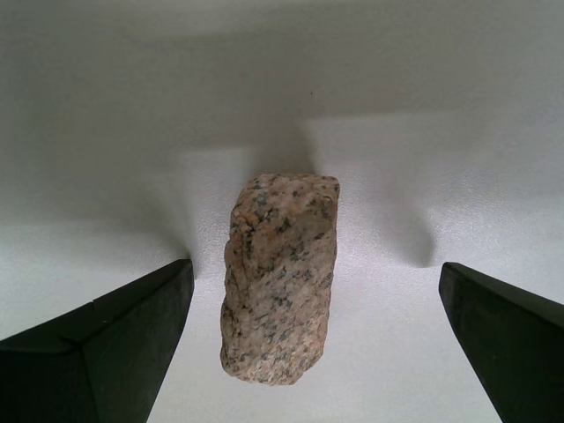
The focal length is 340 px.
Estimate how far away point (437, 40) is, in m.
0.096
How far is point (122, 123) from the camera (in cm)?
10.0
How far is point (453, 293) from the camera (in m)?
0.099
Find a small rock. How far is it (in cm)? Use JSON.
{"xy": [280, 248], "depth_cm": 7.7}
